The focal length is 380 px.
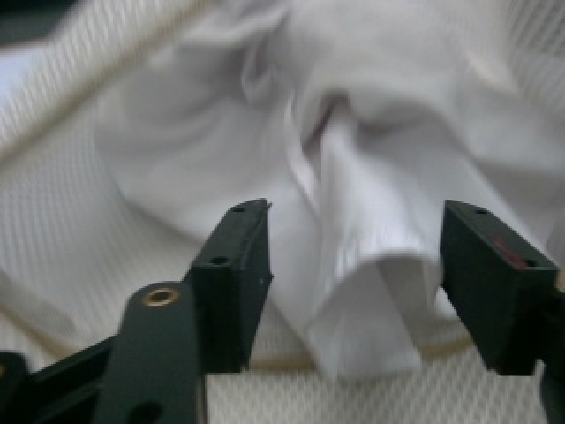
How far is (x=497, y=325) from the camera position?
2.72 inches

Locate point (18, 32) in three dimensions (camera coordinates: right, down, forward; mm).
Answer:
(-872, -596, 1355)

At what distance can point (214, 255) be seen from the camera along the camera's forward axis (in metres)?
0.074

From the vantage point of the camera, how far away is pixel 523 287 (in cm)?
6.3

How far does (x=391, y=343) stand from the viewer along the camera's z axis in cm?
11.3

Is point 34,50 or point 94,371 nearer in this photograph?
point 94,371

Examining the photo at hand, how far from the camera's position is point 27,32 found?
1366 mm

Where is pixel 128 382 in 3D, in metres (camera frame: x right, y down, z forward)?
(-0.019, 0.021, 0.049)

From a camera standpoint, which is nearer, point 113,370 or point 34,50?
point 113,370

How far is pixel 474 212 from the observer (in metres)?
0.087

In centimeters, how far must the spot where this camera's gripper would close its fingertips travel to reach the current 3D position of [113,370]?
7.5

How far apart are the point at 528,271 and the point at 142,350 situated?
6.3 centimetres

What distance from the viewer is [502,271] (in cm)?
6.7

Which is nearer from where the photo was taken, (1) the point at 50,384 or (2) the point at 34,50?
(1) the point at 50,384

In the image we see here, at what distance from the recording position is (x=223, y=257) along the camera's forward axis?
0.073 m

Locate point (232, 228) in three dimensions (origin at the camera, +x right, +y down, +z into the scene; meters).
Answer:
(-0.011, 0.004, 0.085)

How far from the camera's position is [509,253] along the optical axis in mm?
69

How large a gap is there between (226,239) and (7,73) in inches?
13.59

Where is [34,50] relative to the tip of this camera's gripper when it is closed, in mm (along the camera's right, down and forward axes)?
(-244, -154, 256)

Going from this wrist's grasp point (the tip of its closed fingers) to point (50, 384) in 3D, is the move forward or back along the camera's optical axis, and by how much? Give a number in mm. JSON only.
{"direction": "back", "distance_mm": 53}

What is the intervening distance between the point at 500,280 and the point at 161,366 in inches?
2.32

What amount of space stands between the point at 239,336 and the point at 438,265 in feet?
0.175
